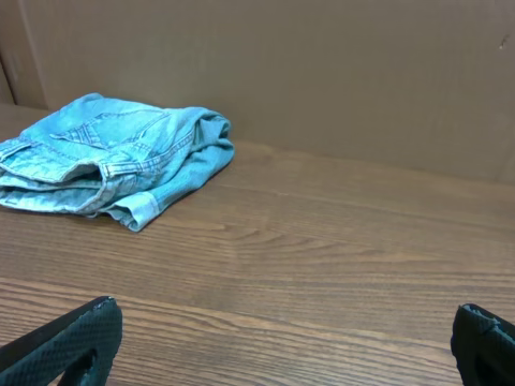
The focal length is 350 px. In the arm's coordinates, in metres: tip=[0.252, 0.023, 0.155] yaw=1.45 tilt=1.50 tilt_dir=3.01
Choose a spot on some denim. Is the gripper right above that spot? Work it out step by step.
Denim: pixel (113, 157)
Where the gripper would land: below the picture
Error right in the picture ≈ -0.170 m
Error up in the picture ≈ 0.262 m
Picture right, in the arm's axes = (cos(yaw), sin(yaw)) = (cos(1.45), sin(1.45)) = (0.121, 0.993)
Picture up, in the arm's axes = (-sin(yaw), cos(yaw)) = (-0.993, 0.121)
Move = error right * picture right + error up * picture up = -0.170 * (0.121, 0.993) + 0.262 * (-0.993, 0.121) = (-0.281, -0.137) m
New position = tip + move = (0.252, 0.023) + (-0.281, -0.137) = (-0.029, -0.114) m
Distance to move = sqrt((-0.281)^2 + (-0.137)^2) = 0.313 m
Lined up (within 0.02 m)? 0.313 >= 0.02, so no
